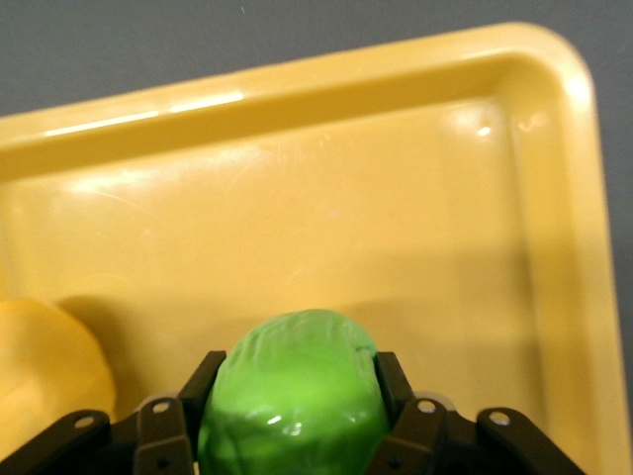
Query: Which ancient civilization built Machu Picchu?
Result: The Inca civilization
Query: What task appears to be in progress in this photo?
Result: A gripper appears to be picking up or placing an object at a tray.
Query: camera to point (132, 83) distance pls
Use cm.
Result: It's 20.3 cm away.
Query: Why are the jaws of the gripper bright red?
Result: The jaws of the gripper are black, not bright red.
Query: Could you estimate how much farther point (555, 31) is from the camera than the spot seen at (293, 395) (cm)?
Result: Looks like 8.0 cm.
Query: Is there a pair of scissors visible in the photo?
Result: No, there is no pair of scissors visible in the photo.
